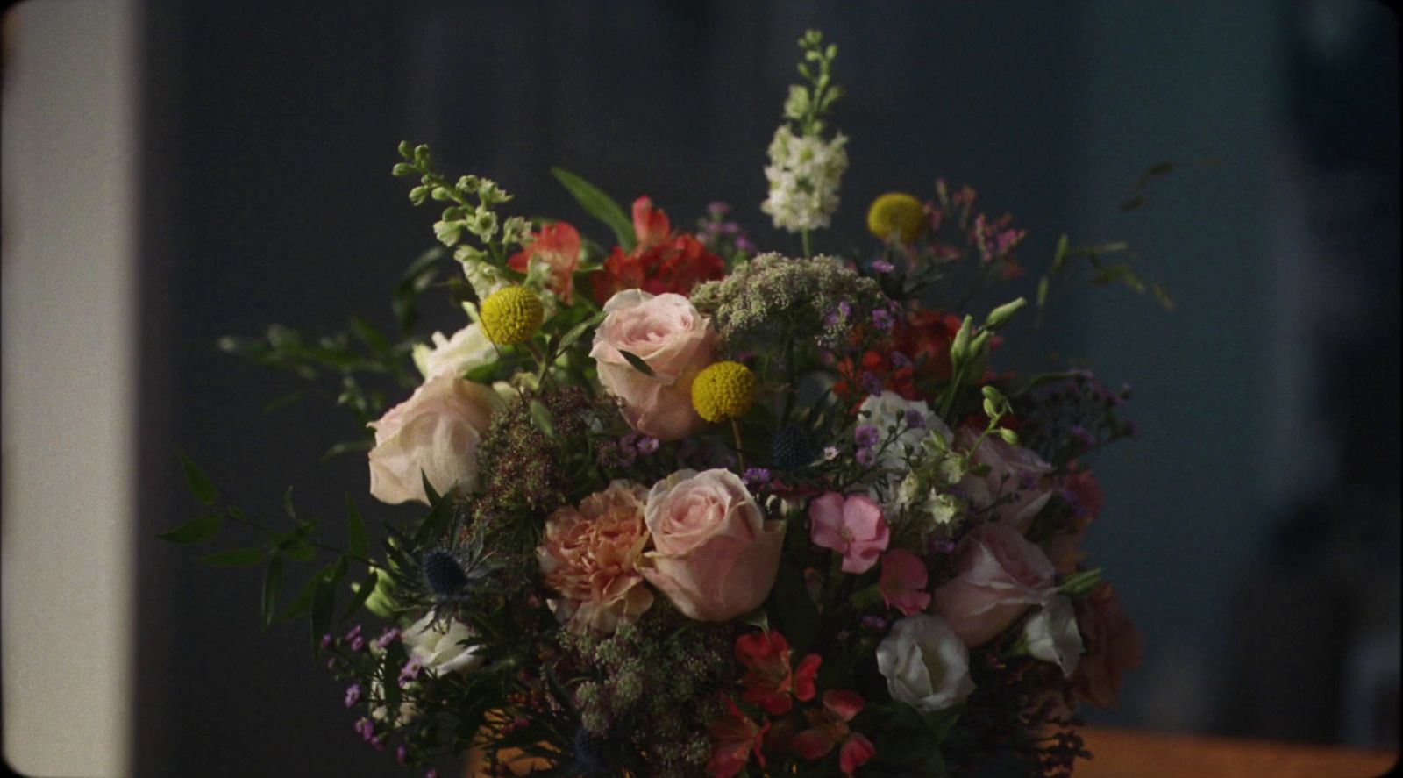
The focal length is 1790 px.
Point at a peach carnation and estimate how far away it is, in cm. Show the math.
Pixel: (598, 560)
Edge pixels: (588, 628), (610, 483)
Size in pixels = √((610 − 588)² + (628 − 483)²) = 147 px
True size ≈ 5.7 cm
Depth = focal length × true size / size in pixels = 1790 × 5.7 / 147 = 69.4 cm
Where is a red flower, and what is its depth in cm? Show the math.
Pixel: (657, 259)
Edge pixels: (595, 274), (720, 257)
Size in pixels = √((720 − 595)² + (274 − 257)²) = 126 px
True size ≈ 5.5 cm
Depth = focal length × true size / size in pixels = 1790 × 5.5 / 126 = 78.1 cm
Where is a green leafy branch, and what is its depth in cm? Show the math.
Pixel: (281, 553)
Edge pixels: (186, 481), (368, 597)
Size in pixels = √((368 − 186)² + (597 − 481)²) = 216 px
True size ≈ 8.6 cm
Depth = focal length × true size / size in pixels = 1790 × 8.6 / 216 = 71.3 cm
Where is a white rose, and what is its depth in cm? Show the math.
Pixel: (431, 439)
Edge pixels: (375, 497), (483, 387)
Size in pixels = √((483 − 375)² + (497 − 387)²) = 154 px
True size ≈ 6.3 cm
Depth = focal length × true size / size in pixels = 1790 × 6.3 / 154 = 73.2 cm
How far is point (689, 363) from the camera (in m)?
0.714
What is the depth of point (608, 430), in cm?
73.2
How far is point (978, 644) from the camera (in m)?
0.720
